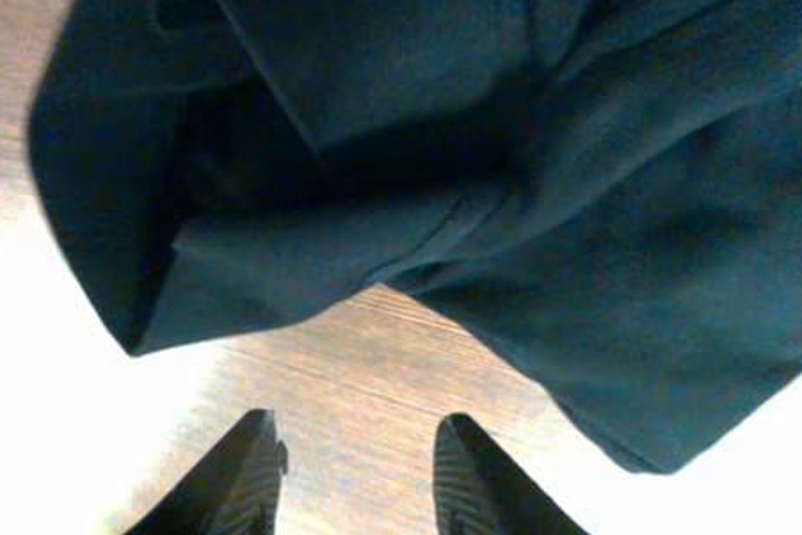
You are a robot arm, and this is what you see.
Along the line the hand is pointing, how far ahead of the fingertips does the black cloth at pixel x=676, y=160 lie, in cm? 10.9
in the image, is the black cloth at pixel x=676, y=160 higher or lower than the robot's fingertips higher
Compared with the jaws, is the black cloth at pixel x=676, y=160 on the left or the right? right
